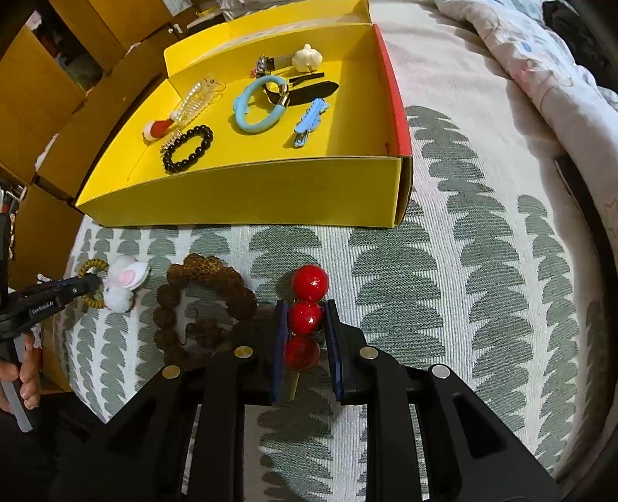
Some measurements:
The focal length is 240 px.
At what distance from the camera does the spot at pixel (x=362, y=310) appear (cm)? Say it as you would aloud.
Answer: Twelve centimetres.
Which of these is closer to the viewer: the spot at pixel (x=136, y=212) or the spot at pixel (x=368, y=318)?
Answer: The spot at pixel (x=368, y=318).
If I drew a straight line from the spot at pixel (x=262, y=350) to the spot at pixel (x=368, y=318), how long would it be (cm)? Say it as you would aloud.
Answer: Seven centimetres.
For this image, determine the depth of the spot at pixel (x=263, y=441). In cm, please. Say it as you would aloud.
Answer: Eleven centimetres.
Work out how far the spot at pixel (x=469, y=180) is from the camera's viewpoint. In cm, please. Say it as you would aloud.
Answer: Fourteen centimetres.
Along the viewing direction, how far away is the spot at pixel (x=262, y=350) (cm)? Say it as you would aloud.
Answer: Eight centimetres.
